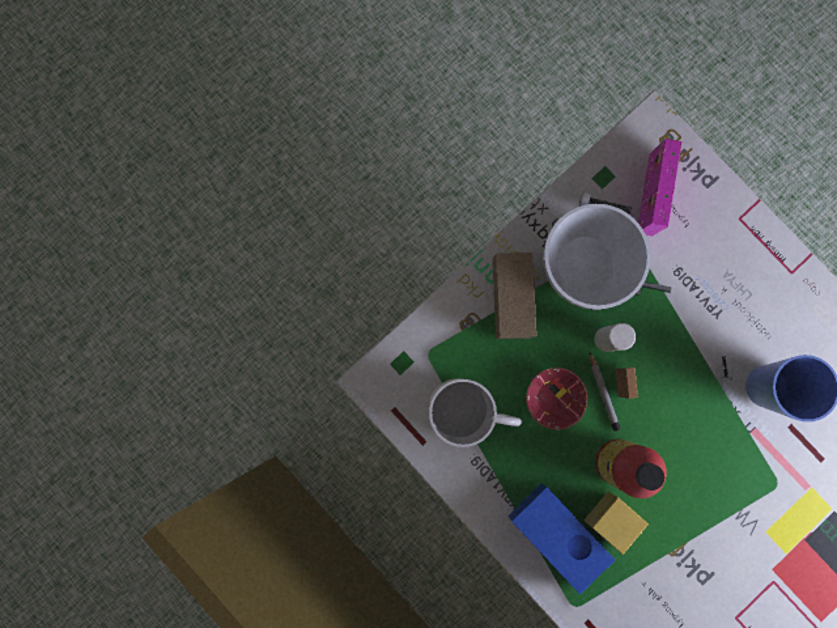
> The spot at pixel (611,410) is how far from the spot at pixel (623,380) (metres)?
roughly 0.048 meters
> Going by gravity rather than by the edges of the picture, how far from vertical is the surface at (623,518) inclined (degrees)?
roughly 90°
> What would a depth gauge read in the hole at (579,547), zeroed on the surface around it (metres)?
roughly 0.008 meters
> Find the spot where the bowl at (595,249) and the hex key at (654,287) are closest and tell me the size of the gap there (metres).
roughly 0.024 meters
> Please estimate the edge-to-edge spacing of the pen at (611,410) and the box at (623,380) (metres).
roughly 0.012 meters
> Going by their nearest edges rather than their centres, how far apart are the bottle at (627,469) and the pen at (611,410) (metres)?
roughly 0.011 meters
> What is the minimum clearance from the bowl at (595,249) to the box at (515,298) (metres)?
roughly 0.013 meters
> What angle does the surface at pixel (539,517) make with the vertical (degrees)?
roughly 90°
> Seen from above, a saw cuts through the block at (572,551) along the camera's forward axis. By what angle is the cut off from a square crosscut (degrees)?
roughly 47°
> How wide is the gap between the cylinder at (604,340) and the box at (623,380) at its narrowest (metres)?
roughly 0.024 meters
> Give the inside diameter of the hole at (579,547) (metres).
roughly 0.031 meters
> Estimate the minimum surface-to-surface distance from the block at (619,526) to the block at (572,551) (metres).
roughly 0.006 meters
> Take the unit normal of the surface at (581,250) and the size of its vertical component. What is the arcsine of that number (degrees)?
roughly 90°
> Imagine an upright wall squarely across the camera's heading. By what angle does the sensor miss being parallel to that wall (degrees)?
roughly 86°
